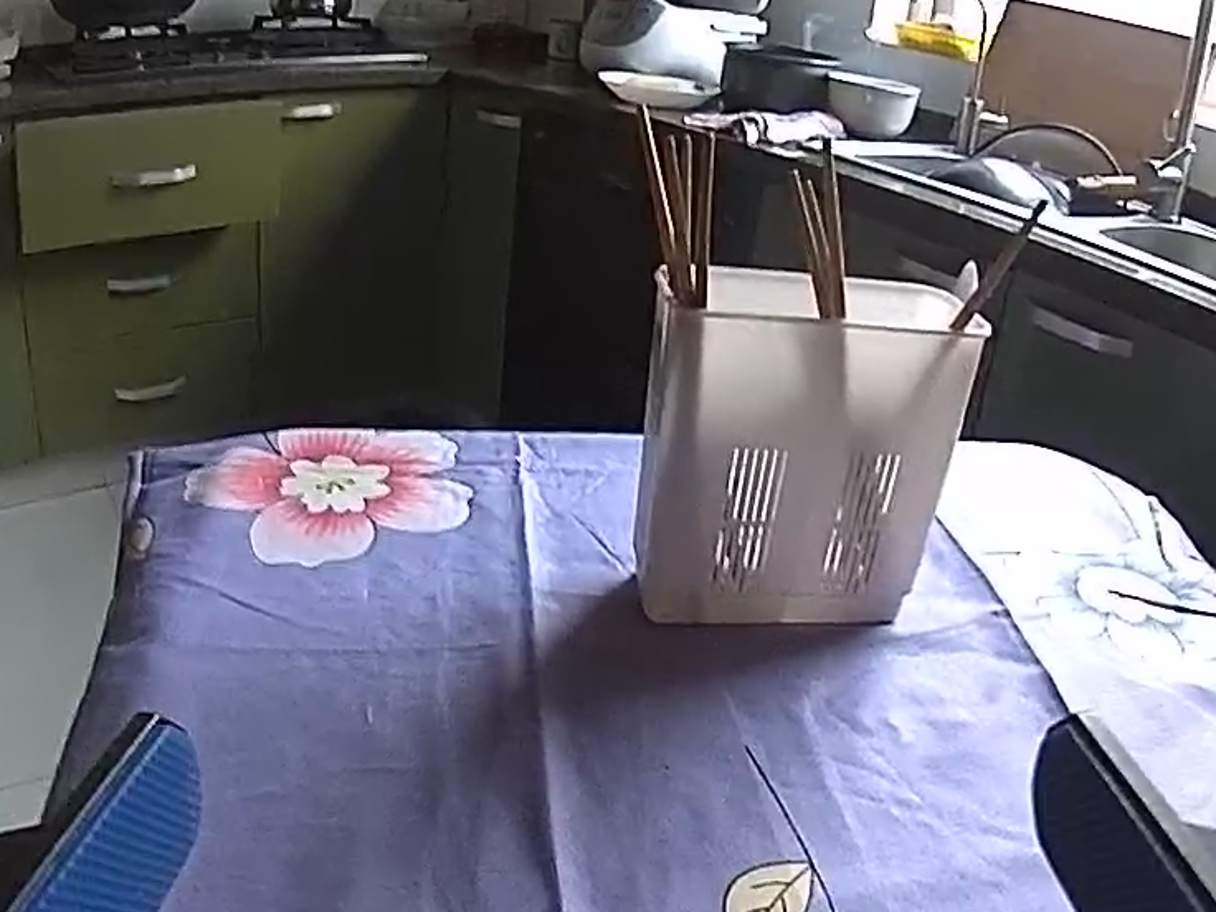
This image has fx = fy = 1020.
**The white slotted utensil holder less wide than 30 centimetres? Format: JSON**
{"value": true}

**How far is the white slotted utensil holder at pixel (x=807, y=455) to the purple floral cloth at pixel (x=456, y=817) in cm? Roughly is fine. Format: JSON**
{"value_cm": 21}

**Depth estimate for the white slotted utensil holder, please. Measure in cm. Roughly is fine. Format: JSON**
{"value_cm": 44}

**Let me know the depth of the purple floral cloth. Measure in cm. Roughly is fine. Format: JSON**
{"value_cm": 36}

